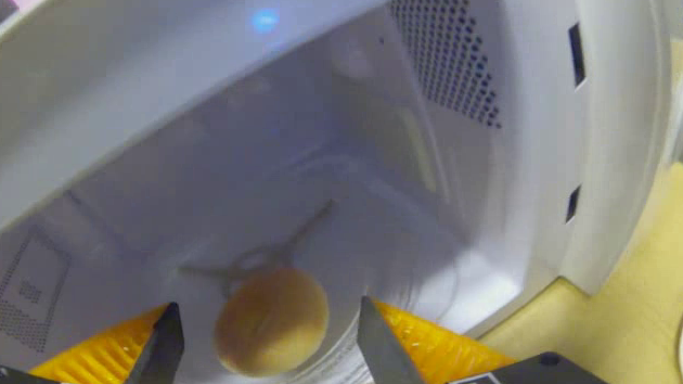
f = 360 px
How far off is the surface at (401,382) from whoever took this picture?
approx. 0.094 metres
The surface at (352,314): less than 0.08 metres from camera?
nope
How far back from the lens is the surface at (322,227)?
approx. 0.259 metres
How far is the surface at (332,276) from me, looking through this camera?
approx. 0.222 metres
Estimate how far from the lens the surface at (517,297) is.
approx. 0.172 metres
